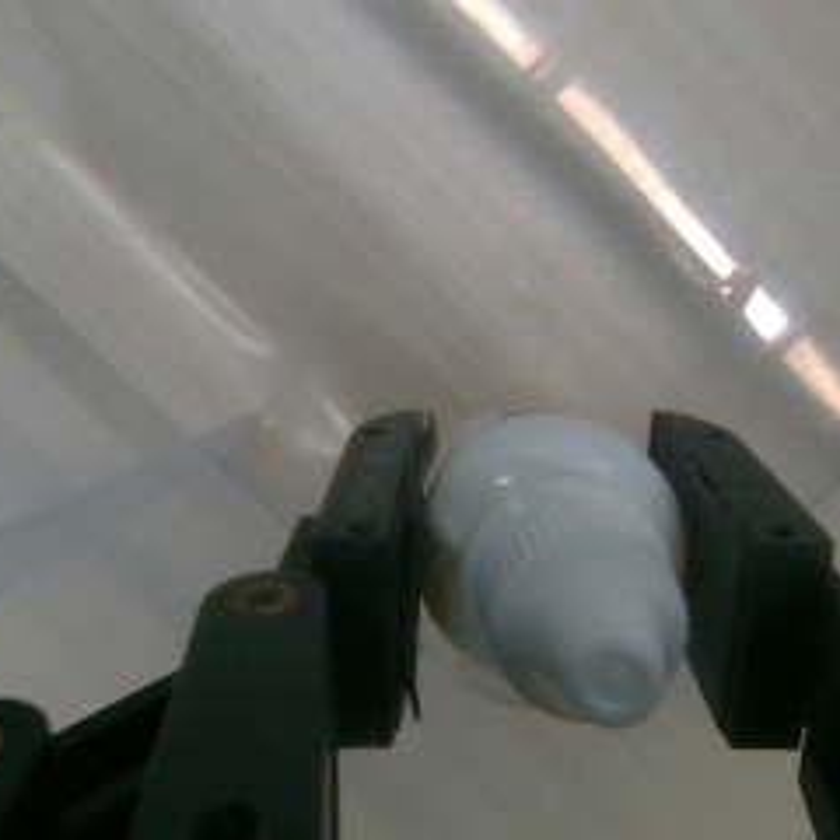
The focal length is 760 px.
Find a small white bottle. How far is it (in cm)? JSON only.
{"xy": [551, 589], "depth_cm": 7.0}
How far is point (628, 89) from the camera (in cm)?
14.1
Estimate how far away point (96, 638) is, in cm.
16.8
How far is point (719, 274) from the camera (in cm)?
14.7
